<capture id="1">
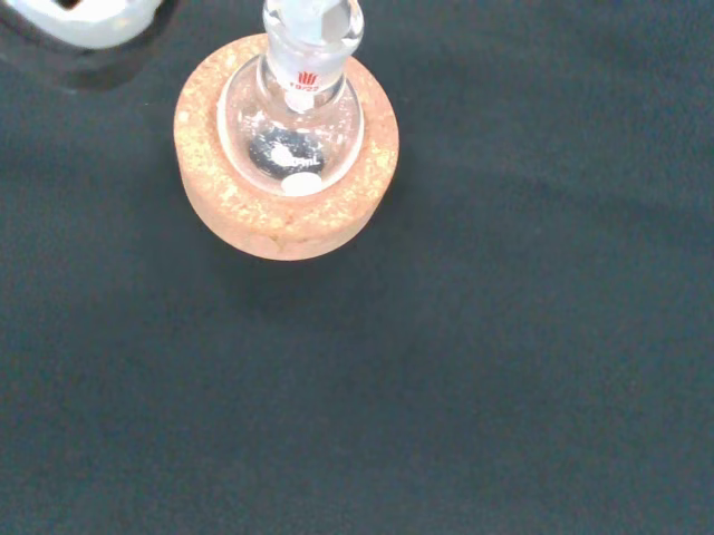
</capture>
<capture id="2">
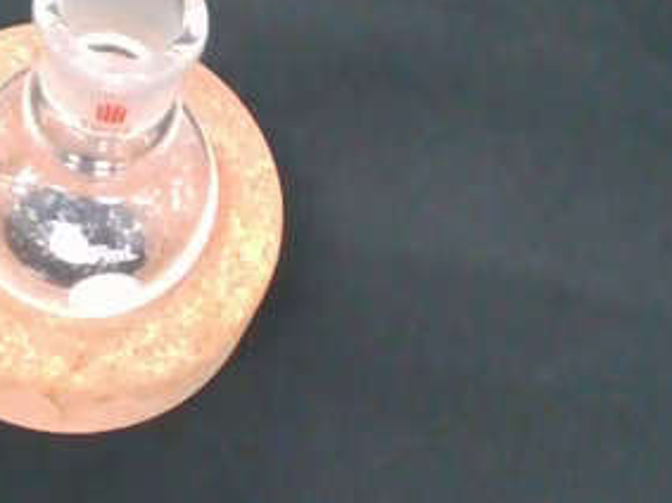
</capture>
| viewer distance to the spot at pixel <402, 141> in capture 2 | 332 millimeters |
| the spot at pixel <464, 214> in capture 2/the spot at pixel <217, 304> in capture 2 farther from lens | the spot at pixel <464, 214> in capture 2 |
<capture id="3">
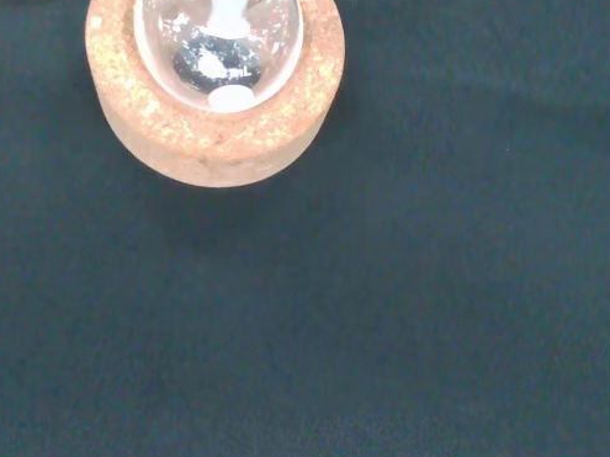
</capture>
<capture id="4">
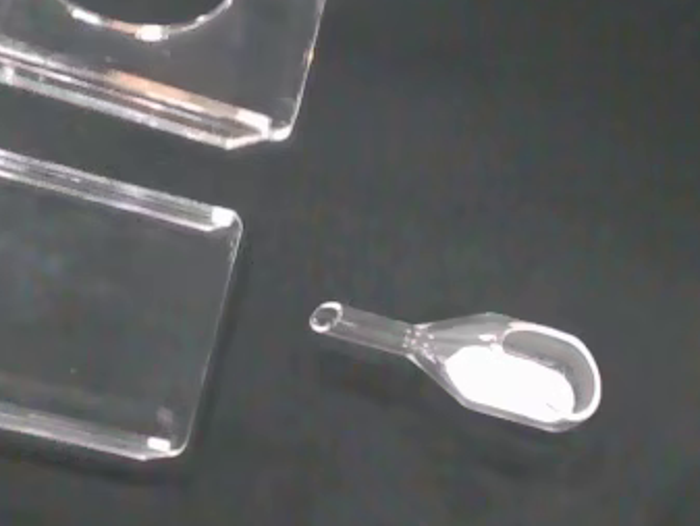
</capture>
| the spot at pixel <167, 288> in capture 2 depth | 270 millimeters |
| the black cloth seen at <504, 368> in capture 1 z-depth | 260 millimeters |
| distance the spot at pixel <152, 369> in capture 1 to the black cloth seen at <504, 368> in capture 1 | 128 millimeters |
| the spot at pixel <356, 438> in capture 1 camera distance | 242 millimeters |
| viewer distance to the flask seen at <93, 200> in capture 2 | 258 millimeters |
